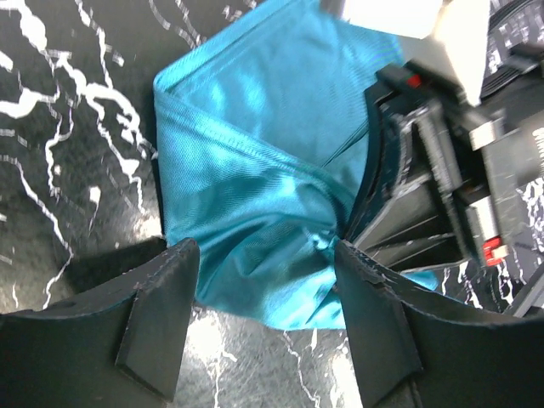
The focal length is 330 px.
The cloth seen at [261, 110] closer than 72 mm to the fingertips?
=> no
